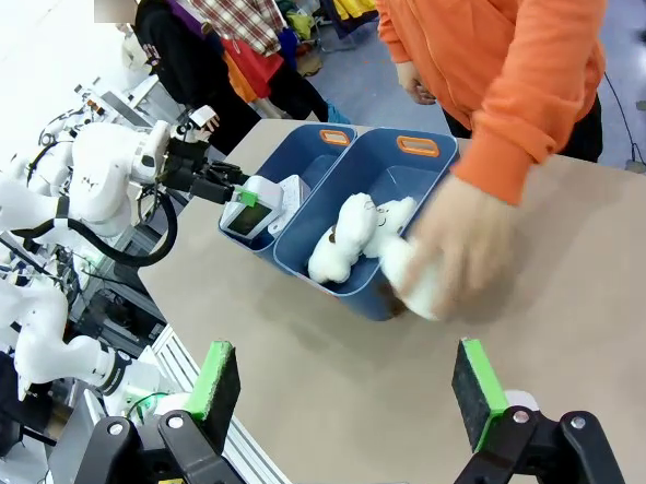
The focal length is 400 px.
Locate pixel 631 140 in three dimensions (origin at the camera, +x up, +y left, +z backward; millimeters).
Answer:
(446, -1336, -1312)

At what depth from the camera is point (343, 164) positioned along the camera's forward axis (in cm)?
64.4

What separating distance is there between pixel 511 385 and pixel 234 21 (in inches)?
61.87

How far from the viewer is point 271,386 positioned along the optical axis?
574mm

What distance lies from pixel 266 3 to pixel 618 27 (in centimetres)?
211.4

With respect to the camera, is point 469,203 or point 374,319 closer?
point 469,203

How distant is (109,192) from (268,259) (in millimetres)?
281

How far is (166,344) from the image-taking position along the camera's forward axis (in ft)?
3.454

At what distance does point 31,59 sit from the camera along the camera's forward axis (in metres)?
2.547

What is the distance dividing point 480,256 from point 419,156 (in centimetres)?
28.6

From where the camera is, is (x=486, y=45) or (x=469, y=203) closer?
(x=469, y=203)

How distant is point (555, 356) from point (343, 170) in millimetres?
430

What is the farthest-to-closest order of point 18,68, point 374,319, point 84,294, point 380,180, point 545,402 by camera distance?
point 18,68
point 84,294
point 380,180
point 374,319
point 545,402

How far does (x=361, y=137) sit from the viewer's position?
25.41 inches

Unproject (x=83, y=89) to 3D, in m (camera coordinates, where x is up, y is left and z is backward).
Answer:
(1.384, 2.179, -2.956)

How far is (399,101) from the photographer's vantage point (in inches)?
101.06

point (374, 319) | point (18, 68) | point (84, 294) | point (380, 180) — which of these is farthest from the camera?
point (18, 68)

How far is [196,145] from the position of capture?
629 millimetres

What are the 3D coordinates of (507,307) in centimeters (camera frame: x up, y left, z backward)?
(-8.0, -22.4, -44.1)

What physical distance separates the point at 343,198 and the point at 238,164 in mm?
510

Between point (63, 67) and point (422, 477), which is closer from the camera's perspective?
point (422, 477)

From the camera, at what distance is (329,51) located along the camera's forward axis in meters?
3.826

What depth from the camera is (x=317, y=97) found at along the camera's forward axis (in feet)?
7.161
